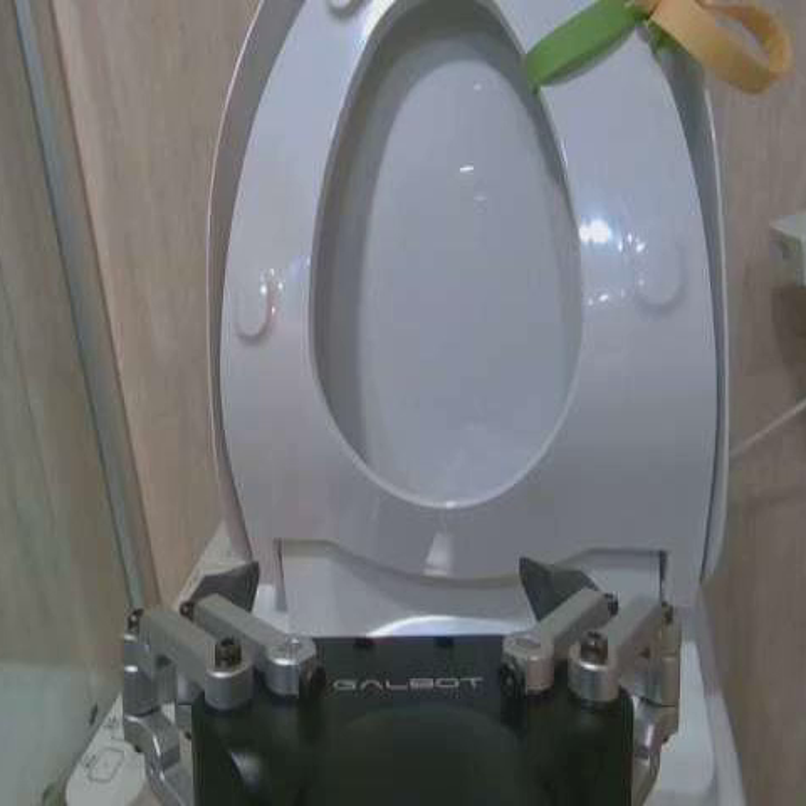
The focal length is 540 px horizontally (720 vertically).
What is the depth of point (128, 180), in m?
0.809
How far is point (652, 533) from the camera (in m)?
0.385
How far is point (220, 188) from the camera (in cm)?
44.6
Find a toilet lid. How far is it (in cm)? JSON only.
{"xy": [469, 353], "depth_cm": 45.8}
